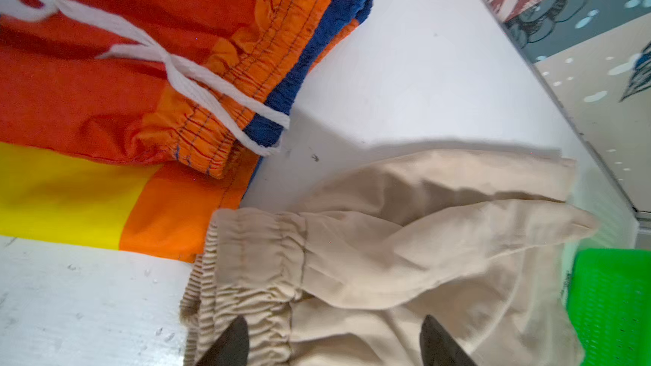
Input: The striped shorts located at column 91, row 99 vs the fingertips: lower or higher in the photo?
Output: higher
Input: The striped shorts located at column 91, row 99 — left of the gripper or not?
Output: yes
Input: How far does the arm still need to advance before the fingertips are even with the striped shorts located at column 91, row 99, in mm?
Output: 49
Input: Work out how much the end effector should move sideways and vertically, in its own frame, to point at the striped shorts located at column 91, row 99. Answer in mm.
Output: left by 100 and up by 69
